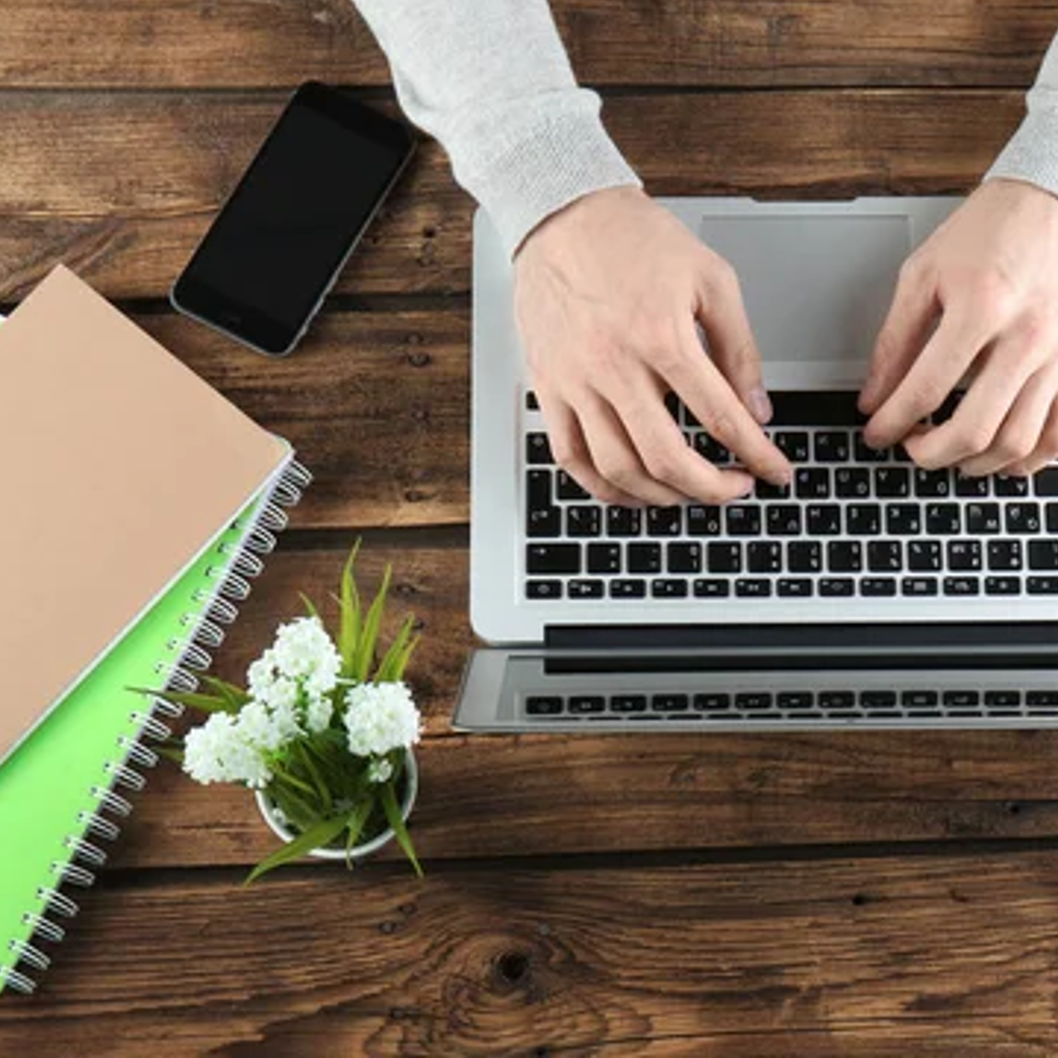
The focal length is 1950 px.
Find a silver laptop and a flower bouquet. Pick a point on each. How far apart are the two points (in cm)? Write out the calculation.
Silver laptop: at (815, 545), depth ~ 90.1 cm
Flower bouquet: at (318, 733), depth ~ 78.7 cm
Offset across the image ~ 21.7 cm
Depth offset = 90.1 - 78.7 = 11.4 cm
Straight-line distance = sqrt(offset across the image**2 + depth offset**2) = sqrt(21.7**2 + 11.4**2) = 24.5 cm
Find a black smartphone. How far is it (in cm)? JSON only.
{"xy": [292, 218], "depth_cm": 94.1}
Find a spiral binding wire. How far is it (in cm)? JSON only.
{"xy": [151, 727], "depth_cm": 89.6}
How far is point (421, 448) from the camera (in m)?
0.94
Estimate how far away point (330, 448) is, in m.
0.93
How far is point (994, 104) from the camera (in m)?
0.98
